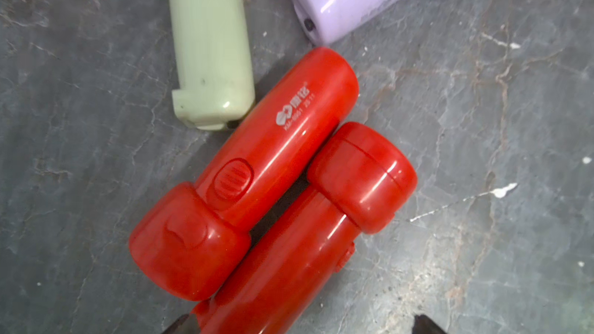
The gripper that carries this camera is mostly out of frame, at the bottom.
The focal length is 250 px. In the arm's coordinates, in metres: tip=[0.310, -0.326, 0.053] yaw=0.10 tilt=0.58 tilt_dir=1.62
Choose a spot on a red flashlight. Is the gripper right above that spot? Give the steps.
Red flashlight: pixel (190, 240)
Going straight down, the gripper lands at: (304, 310)
Error right in the picture ~ -0.045 m
Error up in the picture ~ 0.030 m
Picture right, in the arm's axes = (cos(yaw), sin(yaw)) = (cos(0.10), sin(0.10)) = (0.995, 0.100)
Picture up, in the arm's axes = (-sin(yaw), cos(yaw)) = (-0.100, 0.995)
Move = error right * picture right + error up * picture up = -0.045 * (0.995, 0.100) + 0.030 * (-0.100, 0.995) = (-0.048, 0.025) m
Goal = tip + move = (0.310, -0.326) + (-0.048, 0.025) = (0.262, -0.301) m
Length of the move = sqrt((-0.048)**2 + 0.025**2) = 0.054 m
Lined up (within 0.02 m)? 0.054 >= 0.02, so no
